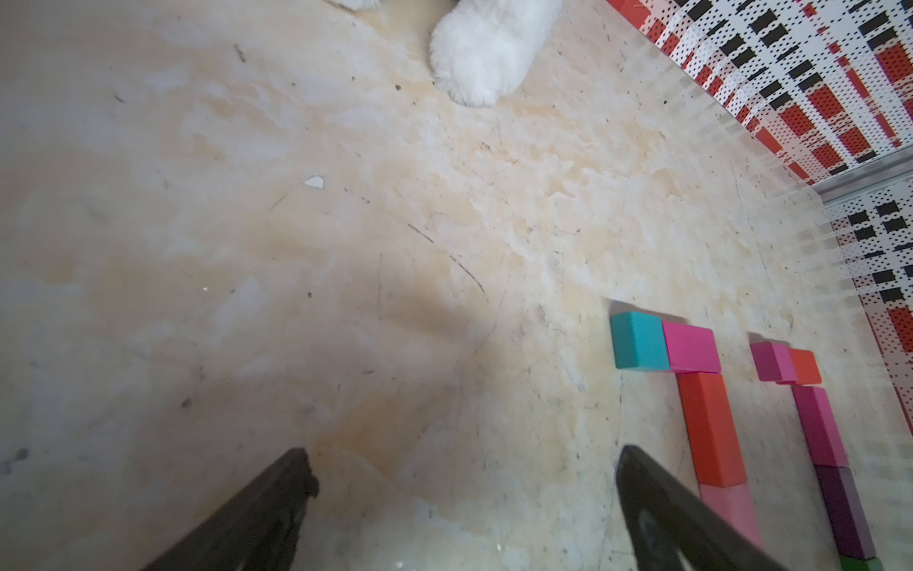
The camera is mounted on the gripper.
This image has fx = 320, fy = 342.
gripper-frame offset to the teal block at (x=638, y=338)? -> 101 mm right, 21 mm down, 87 mm forward
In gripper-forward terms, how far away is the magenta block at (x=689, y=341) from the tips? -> ~106 mm
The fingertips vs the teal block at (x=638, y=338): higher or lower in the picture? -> lower
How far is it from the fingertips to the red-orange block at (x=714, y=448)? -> ~183 mm
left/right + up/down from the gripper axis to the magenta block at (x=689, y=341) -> 147 mm right, 38 mm down
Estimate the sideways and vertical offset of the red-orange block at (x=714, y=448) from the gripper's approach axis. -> 151 mm right, 81 mm down
